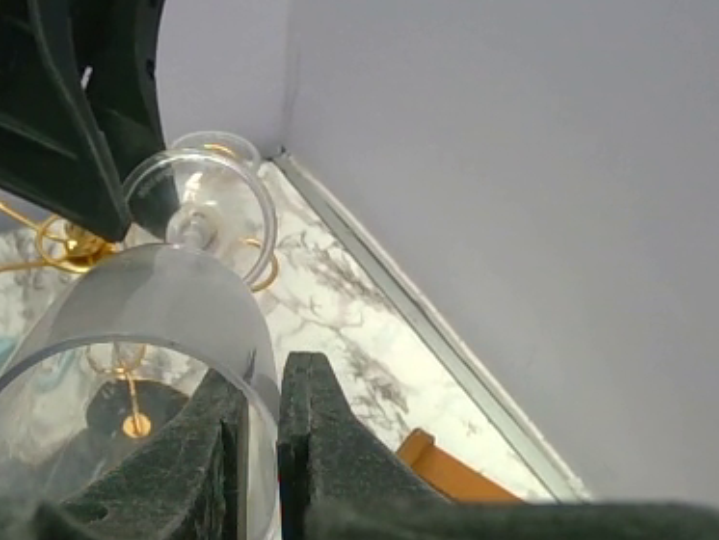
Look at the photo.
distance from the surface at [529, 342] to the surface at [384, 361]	15.7 centimetres
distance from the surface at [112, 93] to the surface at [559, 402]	57.4 centimetres
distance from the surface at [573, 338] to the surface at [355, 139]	37.7 centimetres
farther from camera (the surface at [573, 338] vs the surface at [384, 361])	the surface at [384, 361]
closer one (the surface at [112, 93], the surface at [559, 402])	the surface at [112, 93]
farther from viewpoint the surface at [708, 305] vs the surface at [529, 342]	the surface at [529, 342]
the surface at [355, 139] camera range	94.6 centimetres
